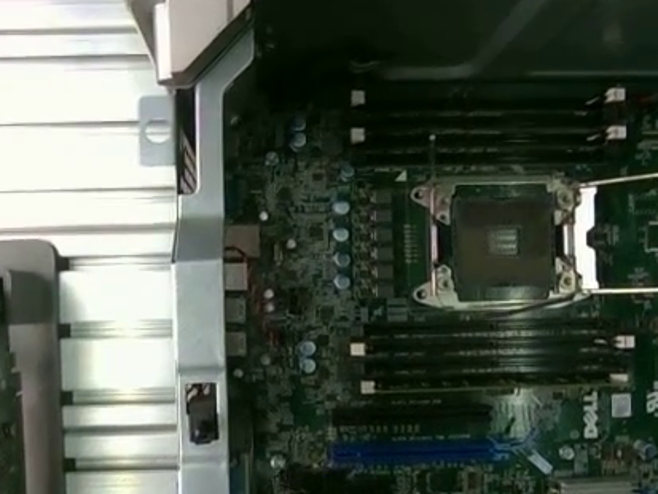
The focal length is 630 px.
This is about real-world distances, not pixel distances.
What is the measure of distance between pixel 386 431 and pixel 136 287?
6.56 inches

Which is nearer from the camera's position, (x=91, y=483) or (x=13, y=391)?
(x=13, y=391)

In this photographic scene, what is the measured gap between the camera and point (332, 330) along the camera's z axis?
1.153ft

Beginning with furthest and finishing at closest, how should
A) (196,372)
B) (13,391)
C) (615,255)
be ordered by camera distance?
(615,255), (13,391), (196,372)

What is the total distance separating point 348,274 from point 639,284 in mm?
168

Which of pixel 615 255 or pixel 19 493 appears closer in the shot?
pixel 19 493

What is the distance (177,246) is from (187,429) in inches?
2.37

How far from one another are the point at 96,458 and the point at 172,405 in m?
0.056

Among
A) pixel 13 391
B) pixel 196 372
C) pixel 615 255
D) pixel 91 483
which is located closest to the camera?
pixel 196 372

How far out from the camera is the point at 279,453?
34.3 centimetres

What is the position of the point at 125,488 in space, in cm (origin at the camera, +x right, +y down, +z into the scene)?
(-12.0, 14.2, 35.1)

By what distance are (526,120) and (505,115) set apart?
0.012 m

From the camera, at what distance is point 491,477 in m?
0.354

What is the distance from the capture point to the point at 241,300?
1.093 ft

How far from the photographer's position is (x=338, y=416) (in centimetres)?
34.3

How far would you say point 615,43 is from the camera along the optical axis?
13.19 inches

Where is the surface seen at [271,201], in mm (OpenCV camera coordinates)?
(-33, -25, 355)

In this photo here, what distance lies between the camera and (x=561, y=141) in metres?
0.371

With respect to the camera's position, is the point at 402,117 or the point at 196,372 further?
the point at 402,117

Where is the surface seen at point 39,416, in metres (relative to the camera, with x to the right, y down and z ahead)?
(-0.169, 0.099, 0.346)

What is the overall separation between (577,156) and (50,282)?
1.020ft

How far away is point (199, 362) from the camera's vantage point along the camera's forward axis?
19.8 cm

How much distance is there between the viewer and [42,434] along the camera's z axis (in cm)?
34.6
